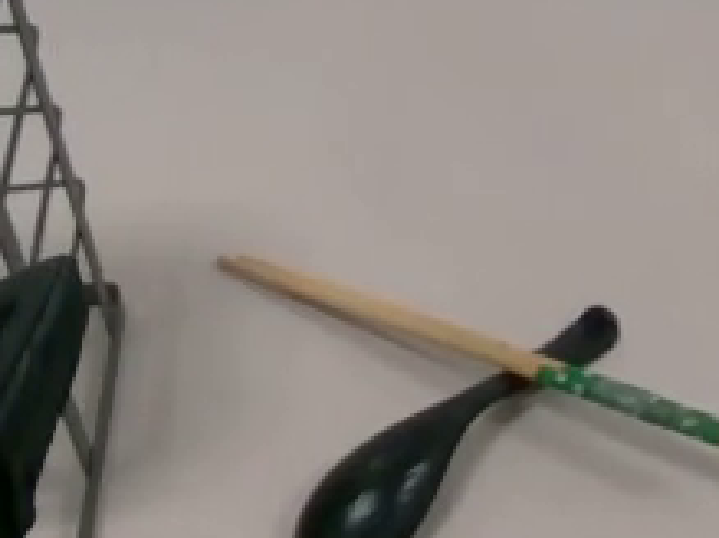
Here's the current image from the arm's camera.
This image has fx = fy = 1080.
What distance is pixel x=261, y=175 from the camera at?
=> about 54.0 cm
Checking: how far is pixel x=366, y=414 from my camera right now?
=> about 40.5 cm
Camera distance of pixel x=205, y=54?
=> about 64.9 cm
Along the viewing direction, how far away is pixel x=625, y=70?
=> about 61.4 cm
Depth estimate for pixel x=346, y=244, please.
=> about 49.1 cm
